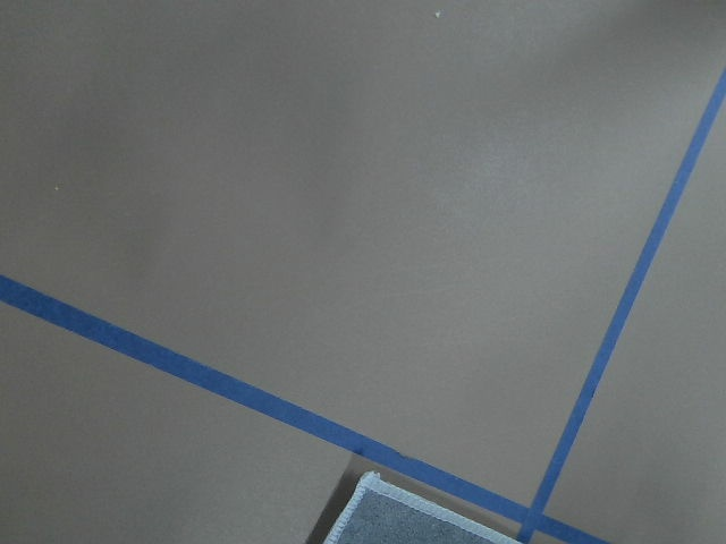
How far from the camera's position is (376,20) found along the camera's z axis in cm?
26.3

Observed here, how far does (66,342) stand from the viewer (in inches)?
9.07

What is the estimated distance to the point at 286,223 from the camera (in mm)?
256

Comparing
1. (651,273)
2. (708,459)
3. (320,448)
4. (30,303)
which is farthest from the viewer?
(708,459)

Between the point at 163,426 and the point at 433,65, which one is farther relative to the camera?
the point at 433,65

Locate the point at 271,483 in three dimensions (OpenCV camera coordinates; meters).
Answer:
(-0.045, 0.104, 0.262)

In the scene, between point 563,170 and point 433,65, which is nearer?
point 433,65

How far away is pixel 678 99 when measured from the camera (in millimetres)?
324

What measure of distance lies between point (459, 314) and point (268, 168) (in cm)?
12.8

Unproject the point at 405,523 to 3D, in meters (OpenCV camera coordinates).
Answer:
(0.023, 0.134, 0.283)

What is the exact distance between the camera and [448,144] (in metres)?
0.28

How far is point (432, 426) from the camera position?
0.29 m

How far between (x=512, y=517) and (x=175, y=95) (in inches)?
11.39

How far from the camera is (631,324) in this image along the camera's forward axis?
0.32 m

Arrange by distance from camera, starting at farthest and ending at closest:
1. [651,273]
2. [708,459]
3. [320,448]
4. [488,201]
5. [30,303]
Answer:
1. [708,459]
2. [651,273]
3. [488,201]
4. [320,448]
5. [30,303]

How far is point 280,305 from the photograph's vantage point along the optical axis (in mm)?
258

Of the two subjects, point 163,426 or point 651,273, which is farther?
point 651,273

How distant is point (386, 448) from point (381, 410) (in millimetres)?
21

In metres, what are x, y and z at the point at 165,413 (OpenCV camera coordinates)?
(-0.092, 0.065, 0.245)

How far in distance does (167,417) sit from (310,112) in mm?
160

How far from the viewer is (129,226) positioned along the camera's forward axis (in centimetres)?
23.5

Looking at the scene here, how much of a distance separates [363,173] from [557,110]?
0.12m

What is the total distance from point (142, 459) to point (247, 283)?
0.09 m
